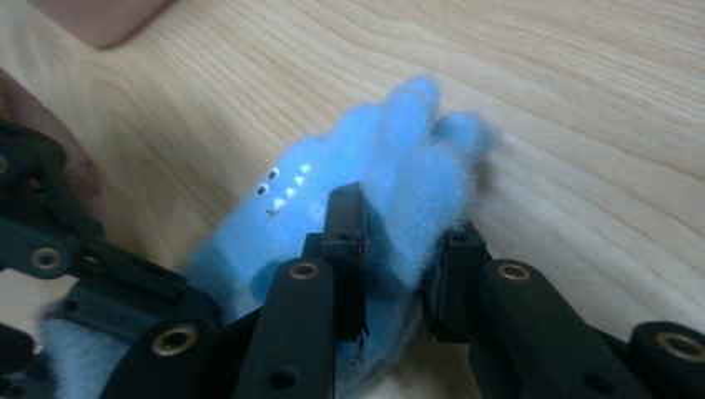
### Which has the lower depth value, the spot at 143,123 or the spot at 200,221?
the spot at 200,221

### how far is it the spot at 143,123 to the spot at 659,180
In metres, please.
0.215 metres

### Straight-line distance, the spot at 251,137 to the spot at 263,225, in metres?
0.065 metres

